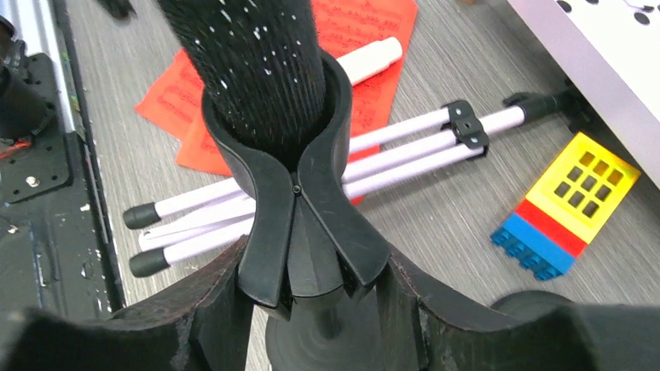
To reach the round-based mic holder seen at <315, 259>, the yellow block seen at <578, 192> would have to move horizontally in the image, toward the left.
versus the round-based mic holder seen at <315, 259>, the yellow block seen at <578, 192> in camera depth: farther
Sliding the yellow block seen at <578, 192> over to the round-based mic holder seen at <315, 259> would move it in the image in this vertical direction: down.
